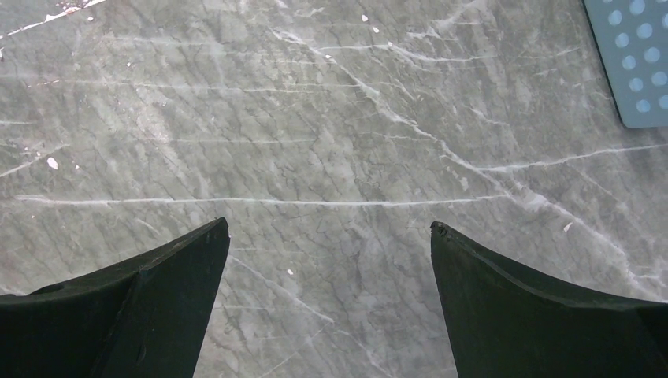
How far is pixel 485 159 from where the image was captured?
241 mm

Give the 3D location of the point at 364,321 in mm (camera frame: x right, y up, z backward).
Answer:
(17, -96, -243)

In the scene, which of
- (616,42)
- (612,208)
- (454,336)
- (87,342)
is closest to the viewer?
(87,342)

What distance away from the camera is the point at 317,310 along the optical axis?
241mm

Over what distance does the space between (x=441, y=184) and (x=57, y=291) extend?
0.21 metres

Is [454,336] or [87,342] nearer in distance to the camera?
[87,342]

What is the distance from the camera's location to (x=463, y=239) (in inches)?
4.71

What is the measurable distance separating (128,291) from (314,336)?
0.604 feet

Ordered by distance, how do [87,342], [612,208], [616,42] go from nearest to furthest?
1. [87,342]
2. [616,42]
3. [612,208]

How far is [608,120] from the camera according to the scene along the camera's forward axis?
0.24 meters

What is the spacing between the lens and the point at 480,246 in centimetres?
11.0

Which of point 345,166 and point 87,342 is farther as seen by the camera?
point 345,166

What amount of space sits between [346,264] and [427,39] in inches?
6.47

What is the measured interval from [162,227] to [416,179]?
176 millimetres

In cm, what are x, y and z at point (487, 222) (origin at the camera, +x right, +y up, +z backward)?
(10.5, -2.5, -24.4)

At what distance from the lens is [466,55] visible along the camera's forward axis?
0.771 feet

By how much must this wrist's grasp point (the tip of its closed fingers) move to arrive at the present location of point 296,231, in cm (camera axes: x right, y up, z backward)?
(-2.4, -1.1, -8.7)

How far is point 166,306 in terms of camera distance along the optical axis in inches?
3.82

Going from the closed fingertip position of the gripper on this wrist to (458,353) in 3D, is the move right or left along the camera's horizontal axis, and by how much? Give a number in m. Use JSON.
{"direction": "right", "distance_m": 0.045}

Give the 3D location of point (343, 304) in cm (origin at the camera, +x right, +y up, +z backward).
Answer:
(0.3, -8.3, -24.2)

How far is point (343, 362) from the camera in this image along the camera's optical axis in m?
0.24

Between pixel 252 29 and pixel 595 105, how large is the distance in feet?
0.81

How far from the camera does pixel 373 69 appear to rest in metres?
0.23

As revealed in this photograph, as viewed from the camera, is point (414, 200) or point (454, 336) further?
point (414, 200)

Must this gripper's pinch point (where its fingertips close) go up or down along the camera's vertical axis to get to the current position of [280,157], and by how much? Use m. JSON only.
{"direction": "up", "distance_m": 0.039}

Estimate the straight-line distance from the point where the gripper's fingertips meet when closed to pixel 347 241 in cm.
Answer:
9.2

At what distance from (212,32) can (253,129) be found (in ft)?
0.22
